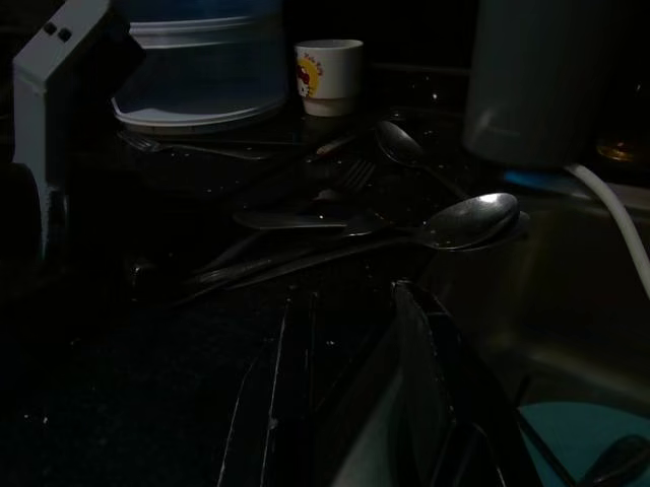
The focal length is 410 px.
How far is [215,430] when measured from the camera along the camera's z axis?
16.5 cm

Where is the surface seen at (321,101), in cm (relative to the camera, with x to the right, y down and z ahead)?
(-0.5, -16.6, 49.8)

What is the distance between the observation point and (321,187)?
0.344 meters

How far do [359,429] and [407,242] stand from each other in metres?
0.126

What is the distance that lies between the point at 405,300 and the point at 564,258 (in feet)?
1.072

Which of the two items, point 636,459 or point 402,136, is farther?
point 402,136

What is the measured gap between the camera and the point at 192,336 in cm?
20.9

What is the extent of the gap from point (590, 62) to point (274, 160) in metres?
0.276

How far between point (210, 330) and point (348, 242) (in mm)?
106

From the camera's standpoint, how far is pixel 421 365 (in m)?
0.082

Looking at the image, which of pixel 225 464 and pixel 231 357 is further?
pixel 231 357

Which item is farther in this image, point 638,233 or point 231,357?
point 638,233

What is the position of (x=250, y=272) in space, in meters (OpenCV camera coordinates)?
(-0.046, 0.021, 0.248)

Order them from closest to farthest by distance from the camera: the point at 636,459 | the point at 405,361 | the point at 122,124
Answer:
the point at 405,361, the point at 636,459, the point at 122,124

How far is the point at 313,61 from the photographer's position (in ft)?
1.552

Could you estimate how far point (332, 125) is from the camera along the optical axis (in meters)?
0.480

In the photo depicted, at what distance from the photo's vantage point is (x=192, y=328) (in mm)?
214

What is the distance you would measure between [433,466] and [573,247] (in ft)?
1.172

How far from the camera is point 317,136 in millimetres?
450

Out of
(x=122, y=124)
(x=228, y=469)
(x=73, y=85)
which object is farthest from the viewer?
(x=122, y=124)

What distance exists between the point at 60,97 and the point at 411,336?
0.583ft

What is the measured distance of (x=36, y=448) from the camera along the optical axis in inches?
6.35

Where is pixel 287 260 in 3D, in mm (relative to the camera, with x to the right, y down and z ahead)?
(-24, 14, 258)
